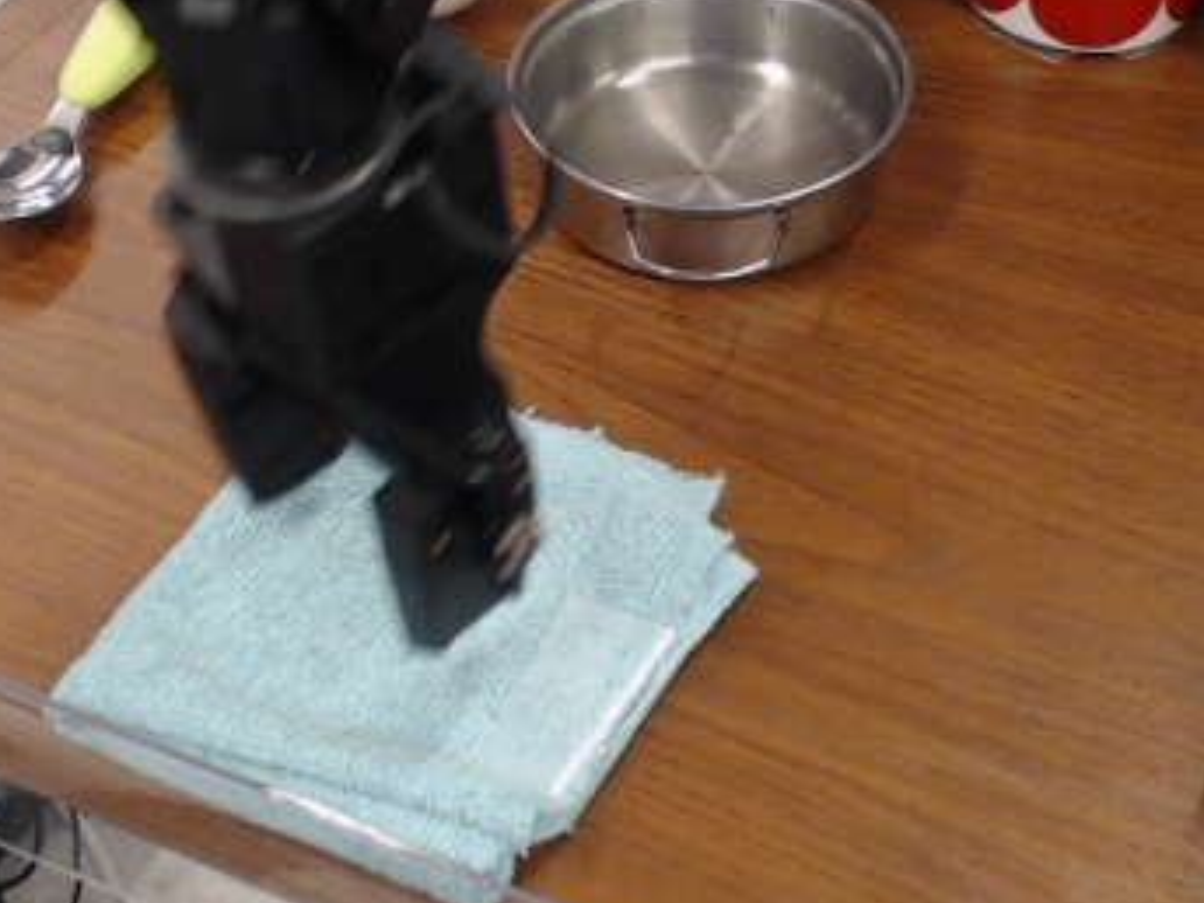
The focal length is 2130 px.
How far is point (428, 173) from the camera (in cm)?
36.3
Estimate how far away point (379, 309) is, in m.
0.373
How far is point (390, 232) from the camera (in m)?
0.364
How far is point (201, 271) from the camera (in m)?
0.398
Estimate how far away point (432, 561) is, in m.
0.380
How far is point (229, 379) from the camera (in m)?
0.416
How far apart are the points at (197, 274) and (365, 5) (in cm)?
10.4
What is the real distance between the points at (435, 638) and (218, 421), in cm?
6.5
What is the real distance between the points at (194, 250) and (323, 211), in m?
0.057
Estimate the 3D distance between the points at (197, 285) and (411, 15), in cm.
9.3
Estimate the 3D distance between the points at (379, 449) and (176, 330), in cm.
5.2
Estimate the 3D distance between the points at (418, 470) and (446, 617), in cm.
3.5
